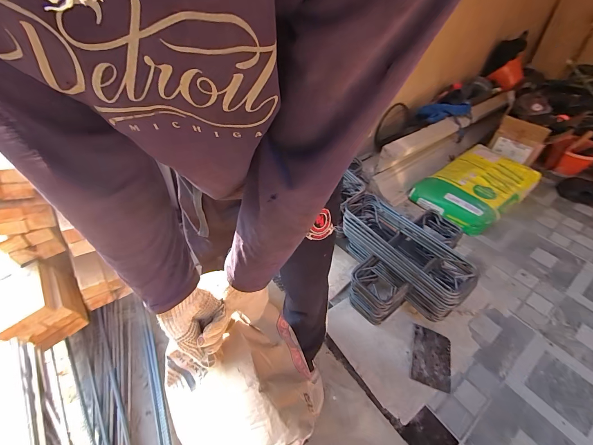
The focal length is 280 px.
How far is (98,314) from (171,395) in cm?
74.7

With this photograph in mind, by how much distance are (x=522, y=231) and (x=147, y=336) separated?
68.66 inches

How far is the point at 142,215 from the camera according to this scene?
325 mm

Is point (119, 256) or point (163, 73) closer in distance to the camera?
point (163, 73)

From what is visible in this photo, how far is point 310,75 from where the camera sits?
0.653ft

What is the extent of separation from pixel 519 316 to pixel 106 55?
141.9 cm

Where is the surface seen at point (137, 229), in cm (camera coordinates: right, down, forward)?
(-18.6, 0.8, 32.8)

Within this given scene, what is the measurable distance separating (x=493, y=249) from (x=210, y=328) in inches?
54.14

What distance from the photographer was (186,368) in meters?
0.52

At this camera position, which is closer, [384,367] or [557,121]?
[384,367]

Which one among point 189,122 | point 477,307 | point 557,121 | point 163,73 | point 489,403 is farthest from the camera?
point 557,121

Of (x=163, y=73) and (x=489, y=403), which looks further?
(x=489, y=403)

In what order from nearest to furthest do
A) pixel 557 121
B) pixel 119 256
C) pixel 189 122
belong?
pixel 189 122
pixel 119 256
pixel 557 121

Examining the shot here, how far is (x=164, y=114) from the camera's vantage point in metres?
0.22

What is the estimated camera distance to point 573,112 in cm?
167.0

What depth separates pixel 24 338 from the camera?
86.5cm

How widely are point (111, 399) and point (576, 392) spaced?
1.50m

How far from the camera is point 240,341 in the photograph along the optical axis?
468 mm

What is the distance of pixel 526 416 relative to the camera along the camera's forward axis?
859 mm

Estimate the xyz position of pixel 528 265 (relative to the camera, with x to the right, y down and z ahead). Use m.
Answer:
(1.042, 0.192, 1.256)

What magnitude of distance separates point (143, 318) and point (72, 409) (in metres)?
0.33

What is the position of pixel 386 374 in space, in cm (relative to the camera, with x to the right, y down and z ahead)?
(29.4, 49.8, 91.5)

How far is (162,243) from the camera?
14.02 inches
